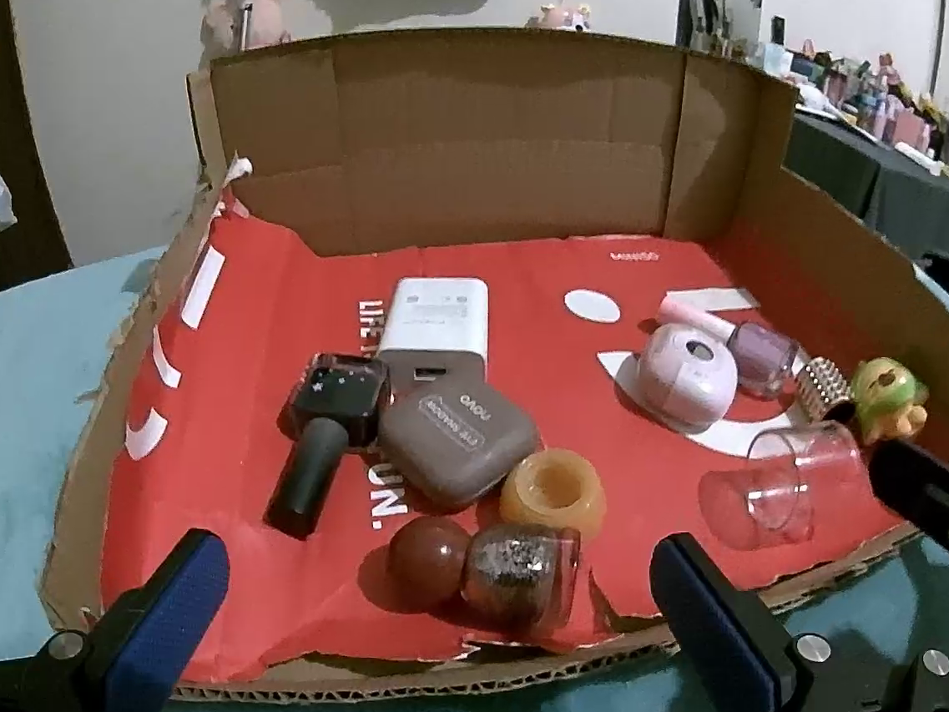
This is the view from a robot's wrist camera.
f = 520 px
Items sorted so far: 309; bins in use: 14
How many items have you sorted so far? 309 items
When you look at this picture and think about how far things are from the camera, which would you say is nearer, the glitter jar at pixel (x=521, y=575) or the white power bank at pixel (x=437, y=329)? glitter jar
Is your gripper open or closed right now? Wide open
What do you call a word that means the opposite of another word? A word with the opposite meaning is called an antonym.
How far from the camera would you say the brown case at pixel (x=458, y=446) is (centimetres)? Number only. 17.3
Depth to the cardboard tray at pixel (x=492, y=108), please. I need it in centimetres. Number only. 26.1
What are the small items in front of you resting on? They are lying on the red printed bottom of a shallow cardboard box.
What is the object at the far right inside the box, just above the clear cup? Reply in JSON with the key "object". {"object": "small green and yellow toy figure"}
